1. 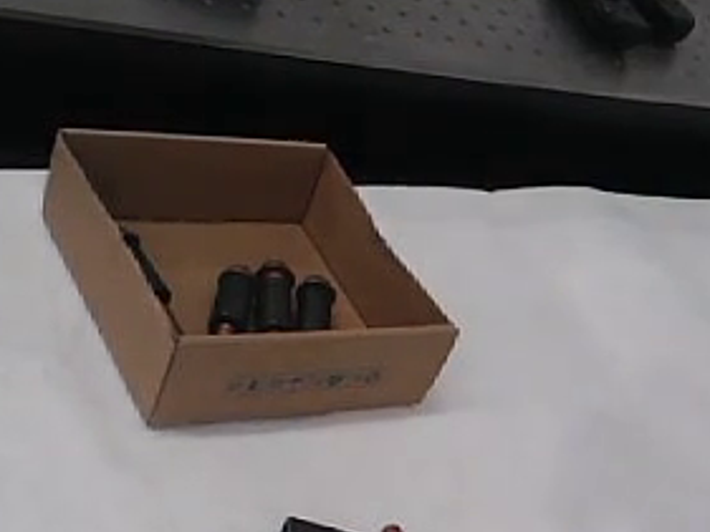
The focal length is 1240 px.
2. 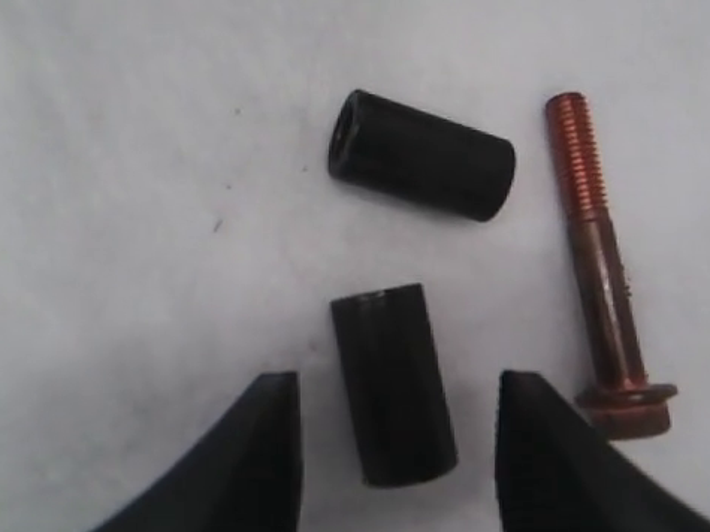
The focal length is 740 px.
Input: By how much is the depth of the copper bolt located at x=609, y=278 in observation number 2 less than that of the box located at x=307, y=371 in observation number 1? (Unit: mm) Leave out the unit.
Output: 393
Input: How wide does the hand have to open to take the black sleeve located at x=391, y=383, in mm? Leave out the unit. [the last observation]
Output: 17
